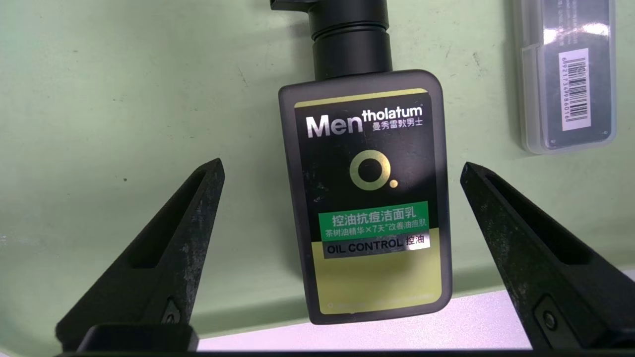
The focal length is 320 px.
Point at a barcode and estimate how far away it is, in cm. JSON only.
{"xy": [566, 74], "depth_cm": 13.8}
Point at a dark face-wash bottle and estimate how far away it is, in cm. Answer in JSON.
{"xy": [367, 198], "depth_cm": 12.5}
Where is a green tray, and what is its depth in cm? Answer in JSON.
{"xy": [124, 98], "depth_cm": 15.4}
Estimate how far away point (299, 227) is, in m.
0.129
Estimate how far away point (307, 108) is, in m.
0.120
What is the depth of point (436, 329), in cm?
17.7
